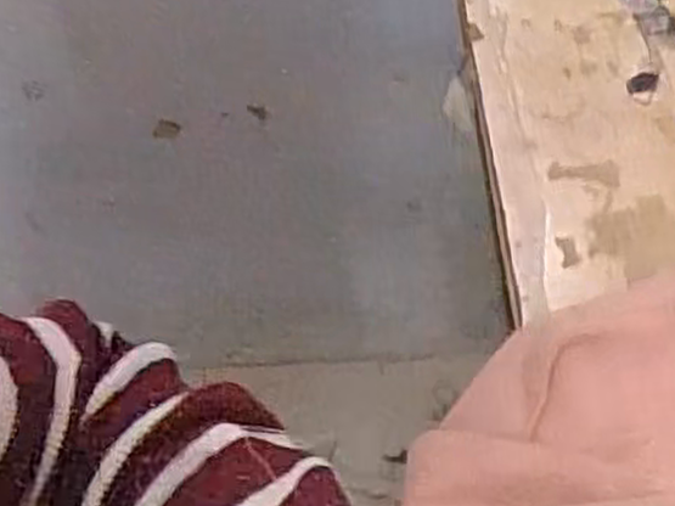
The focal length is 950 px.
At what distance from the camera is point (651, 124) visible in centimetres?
48.7

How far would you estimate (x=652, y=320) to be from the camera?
0.390 metres

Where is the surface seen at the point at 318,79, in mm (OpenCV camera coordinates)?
(-21, -186, 1016)

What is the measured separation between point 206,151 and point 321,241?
17.8cm

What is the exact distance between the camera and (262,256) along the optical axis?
3.941ft

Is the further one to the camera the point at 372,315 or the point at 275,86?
the point at 372,315

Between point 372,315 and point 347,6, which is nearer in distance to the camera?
point 347,6

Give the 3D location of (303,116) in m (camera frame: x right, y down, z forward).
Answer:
(-0.038, -0.153, 1.062)

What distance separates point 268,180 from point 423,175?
0.187 meters

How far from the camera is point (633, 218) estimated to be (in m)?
0.446

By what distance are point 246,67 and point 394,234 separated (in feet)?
0.881

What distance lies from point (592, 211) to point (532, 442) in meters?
0.132

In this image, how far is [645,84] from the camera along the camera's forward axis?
0.508 m

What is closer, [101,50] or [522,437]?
[522,437]

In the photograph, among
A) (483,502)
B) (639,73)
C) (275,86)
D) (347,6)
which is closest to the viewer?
(483,502)

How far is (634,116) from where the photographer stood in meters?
0.491

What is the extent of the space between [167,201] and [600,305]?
0.825 metres

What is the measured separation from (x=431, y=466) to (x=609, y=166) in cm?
18.3

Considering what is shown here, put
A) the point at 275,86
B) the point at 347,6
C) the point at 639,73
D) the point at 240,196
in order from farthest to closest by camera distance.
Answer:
the point at 240,196 → the point at 275,86 → the point at 347,6 → the point at 639,73

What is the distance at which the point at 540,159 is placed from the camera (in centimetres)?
47.7

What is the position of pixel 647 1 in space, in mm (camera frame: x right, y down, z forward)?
(189, -153, 554)

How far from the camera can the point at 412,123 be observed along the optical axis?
3.387 feet

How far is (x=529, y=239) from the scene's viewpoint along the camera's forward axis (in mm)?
449
